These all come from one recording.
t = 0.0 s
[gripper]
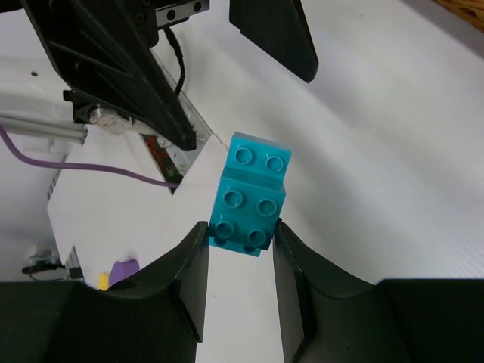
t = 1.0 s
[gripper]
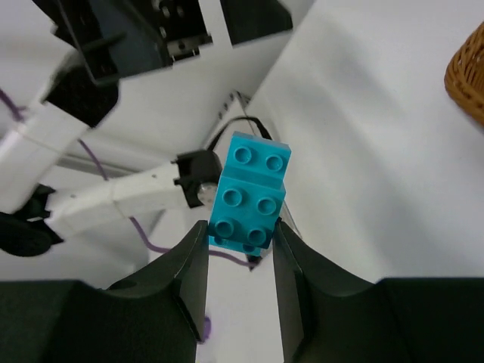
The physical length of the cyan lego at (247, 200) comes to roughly 5.8 cm.
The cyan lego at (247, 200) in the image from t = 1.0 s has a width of 3.1 cm.
